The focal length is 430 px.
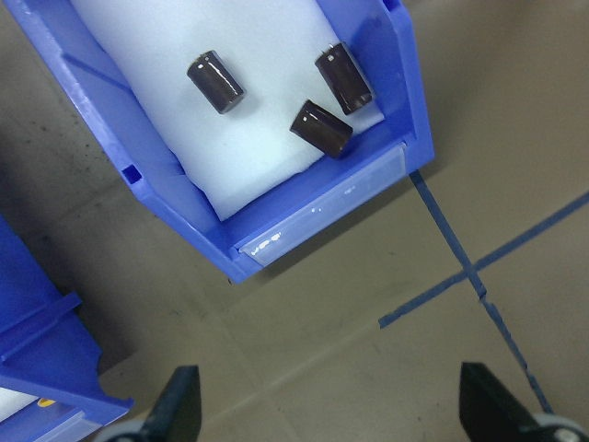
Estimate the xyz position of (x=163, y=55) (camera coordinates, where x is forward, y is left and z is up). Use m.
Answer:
(0.359, 0.114, 0.139)

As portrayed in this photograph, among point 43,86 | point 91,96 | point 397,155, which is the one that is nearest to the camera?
point 91,96

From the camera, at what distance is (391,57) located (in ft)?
0.930

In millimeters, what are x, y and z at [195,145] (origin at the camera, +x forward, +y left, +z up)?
(368, 89, 65)

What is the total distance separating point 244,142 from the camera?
370mm

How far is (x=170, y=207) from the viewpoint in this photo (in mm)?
277

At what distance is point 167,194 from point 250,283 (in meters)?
0.151

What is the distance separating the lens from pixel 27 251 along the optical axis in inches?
15.49

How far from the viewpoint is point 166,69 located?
1.183 feet

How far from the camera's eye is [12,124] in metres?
0.385

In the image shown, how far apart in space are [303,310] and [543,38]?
0.340 m

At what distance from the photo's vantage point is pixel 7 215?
1.292ft

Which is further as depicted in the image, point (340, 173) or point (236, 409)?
point (236, 409)

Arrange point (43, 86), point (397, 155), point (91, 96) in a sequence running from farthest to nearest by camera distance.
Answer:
point (43, 86) → point (397, 155) → point (91, 96)

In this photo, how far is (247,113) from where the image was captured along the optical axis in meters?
0.367

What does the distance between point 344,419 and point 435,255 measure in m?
0.189

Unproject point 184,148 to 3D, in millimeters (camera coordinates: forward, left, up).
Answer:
(368, 98, 62)

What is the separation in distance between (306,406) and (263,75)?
31.9 cm

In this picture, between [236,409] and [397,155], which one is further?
[236,409]

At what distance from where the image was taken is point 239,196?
0.375m

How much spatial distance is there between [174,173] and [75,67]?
0.100 meters

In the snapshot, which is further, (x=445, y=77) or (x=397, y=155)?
(x=445, y=77)

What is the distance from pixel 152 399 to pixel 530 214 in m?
0.412
